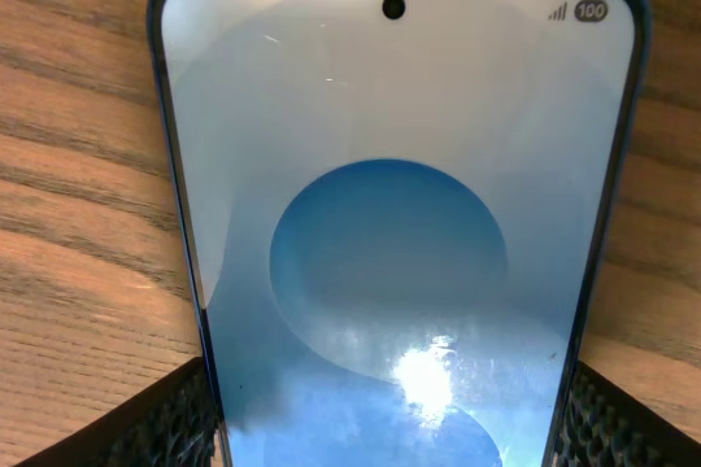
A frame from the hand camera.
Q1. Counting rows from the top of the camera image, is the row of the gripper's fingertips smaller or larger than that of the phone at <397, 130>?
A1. larger

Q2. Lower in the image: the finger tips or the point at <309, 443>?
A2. the point at <309, 443>

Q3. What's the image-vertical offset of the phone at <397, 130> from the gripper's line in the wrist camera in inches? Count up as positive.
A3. 2.3

